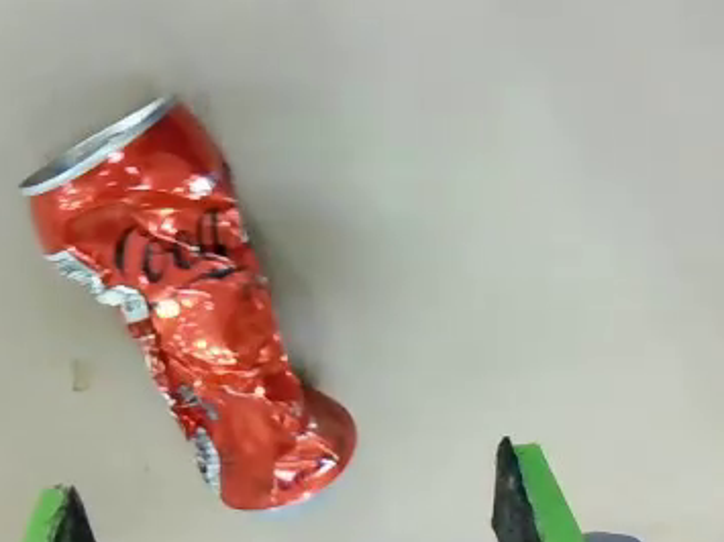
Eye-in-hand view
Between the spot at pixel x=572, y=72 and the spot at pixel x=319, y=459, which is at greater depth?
the spot at pixel x=572, y=72
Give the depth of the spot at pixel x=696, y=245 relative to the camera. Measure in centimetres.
about 28.3 centimetres
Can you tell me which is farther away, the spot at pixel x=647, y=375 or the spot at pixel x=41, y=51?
the spot at pixel x=647, y=375
